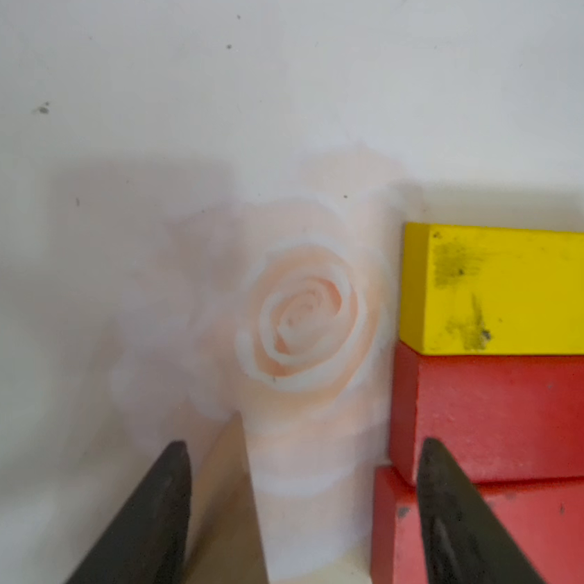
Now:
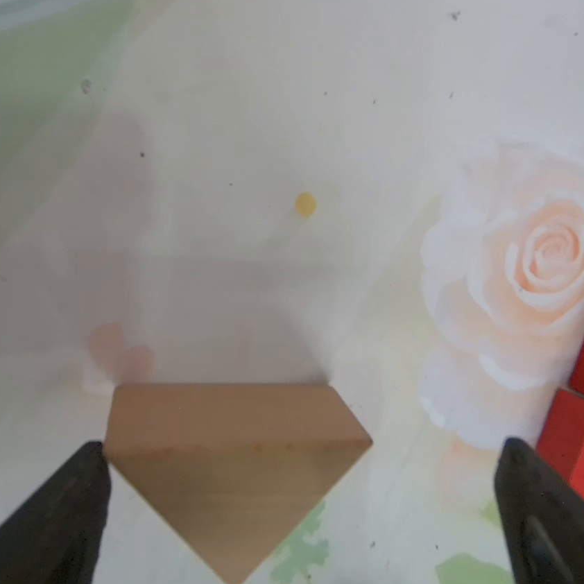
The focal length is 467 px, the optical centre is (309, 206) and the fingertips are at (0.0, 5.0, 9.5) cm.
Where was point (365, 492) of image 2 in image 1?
out of view
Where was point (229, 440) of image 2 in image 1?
out of view
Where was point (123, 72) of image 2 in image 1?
out of view
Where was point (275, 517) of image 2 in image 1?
out of view
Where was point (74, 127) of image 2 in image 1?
out of view
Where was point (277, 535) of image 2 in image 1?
out of view
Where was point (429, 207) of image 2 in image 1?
[104, 342]
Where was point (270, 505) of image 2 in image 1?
out of view
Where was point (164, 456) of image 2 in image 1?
out of view
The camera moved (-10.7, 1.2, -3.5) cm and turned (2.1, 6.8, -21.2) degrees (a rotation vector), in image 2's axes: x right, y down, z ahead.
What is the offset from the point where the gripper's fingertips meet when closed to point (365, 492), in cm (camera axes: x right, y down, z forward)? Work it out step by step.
In image 1: out of view, so can't triangulate
Depth ≈ 13.9 cm
Right of the camera ≈ 1.7 cm
Down from the camera ≈ 8.0 cm
From the fingertips = (right, down, depth) - fingertips = (1.7, 8.0, 13.9) - (0.0, 5.0, 9.5) = (1.7, 3.0, 4.4) cm
Is that point where the fingertips would close? no
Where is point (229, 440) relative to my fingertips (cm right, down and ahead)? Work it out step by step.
In image 1: out of view, so can't triangulate
Depth ≈ 9.8 cm
Right of the camera ≈ -1.7 cm
Down from the camera ≈ 4.6 cm
From the fingertips = (right, down, depth) - fingertips = (-1.7, 4.6, 9.8) - (0.0, 5.0, 9.5) = (-1.7, -0.4, 0.3) cm
Is that point where the fingertips would close? yes
